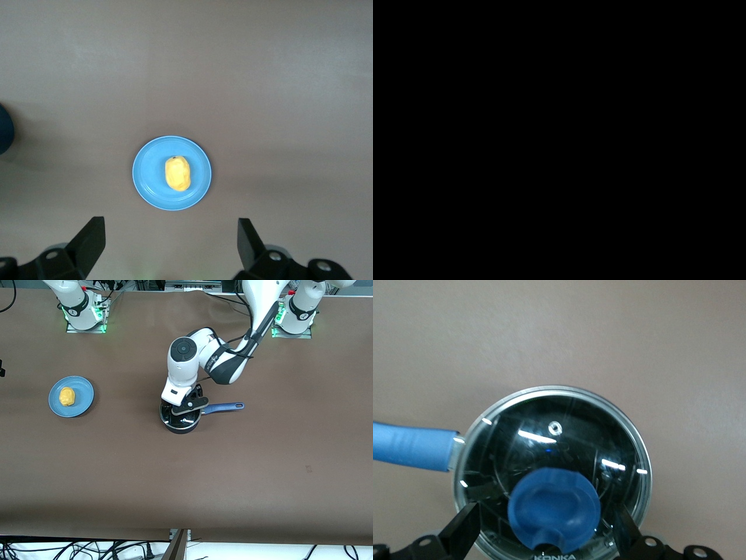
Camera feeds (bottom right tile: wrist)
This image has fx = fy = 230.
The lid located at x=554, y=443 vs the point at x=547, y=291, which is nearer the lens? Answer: lid located at x=554, y=443
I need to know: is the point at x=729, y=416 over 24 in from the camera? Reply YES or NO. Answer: NO
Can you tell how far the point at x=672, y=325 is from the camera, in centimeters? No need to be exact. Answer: 28
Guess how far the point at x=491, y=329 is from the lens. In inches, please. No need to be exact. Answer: 11
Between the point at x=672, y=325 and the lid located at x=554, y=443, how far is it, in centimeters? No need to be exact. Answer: 22
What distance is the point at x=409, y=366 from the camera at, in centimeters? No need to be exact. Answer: 27
